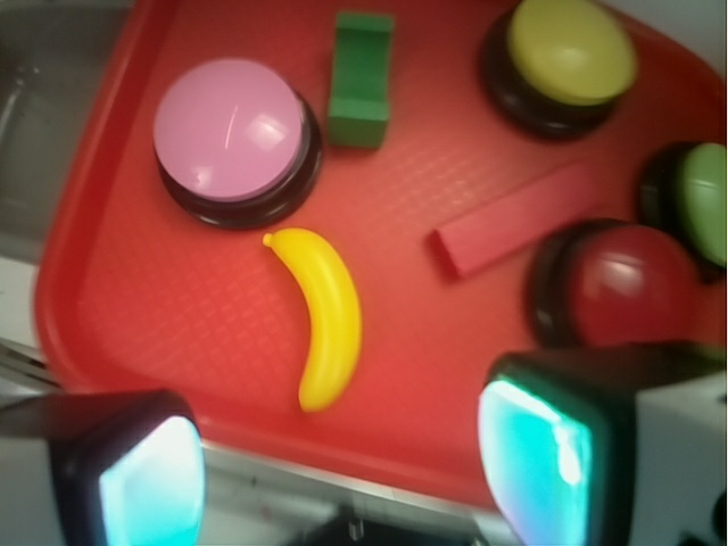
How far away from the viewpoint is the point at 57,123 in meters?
0.203

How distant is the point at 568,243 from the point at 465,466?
123mm

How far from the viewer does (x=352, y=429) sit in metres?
0.187

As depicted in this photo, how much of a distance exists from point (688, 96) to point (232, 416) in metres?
0.341

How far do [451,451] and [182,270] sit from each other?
16.6cm

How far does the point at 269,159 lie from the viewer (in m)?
0.171

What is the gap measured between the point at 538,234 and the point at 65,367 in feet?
0.794

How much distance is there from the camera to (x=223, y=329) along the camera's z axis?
191 millimetres

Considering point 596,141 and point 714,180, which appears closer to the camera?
point 714,180

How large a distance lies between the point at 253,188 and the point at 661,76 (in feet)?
0.882

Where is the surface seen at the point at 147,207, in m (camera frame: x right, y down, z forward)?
(-0.106, -0.038, 0.196)

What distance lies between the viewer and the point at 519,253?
202 mm

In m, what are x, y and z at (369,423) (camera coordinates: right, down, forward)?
(0.012, 0.073, 0.188)

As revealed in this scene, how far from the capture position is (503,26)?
19.3cm

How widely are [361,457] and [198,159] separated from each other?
0.158 metres

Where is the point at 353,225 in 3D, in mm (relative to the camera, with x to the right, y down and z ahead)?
(4, -28, 201)

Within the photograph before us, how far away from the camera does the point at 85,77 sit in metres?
0.206

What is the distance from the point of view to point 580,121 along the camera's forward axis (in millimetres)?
197

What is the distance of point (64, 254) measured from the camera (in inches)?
6.96

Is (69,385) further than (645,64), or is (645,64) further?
(645,64)
